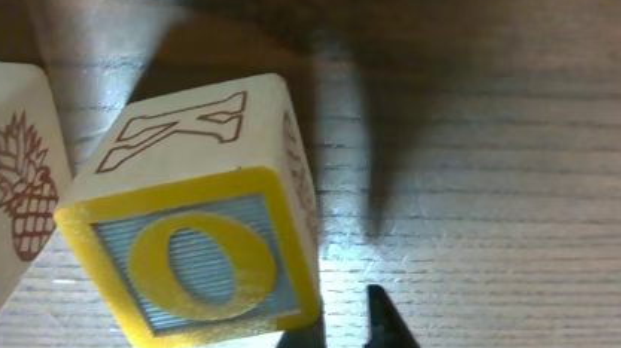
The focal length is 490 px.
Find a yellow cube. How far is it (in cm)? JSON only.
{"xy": [185, 213], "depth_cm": 6.1}
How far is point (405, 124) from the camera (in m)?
0.091
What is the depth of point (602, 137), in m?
0.094
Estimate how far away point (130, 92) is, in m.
0.085
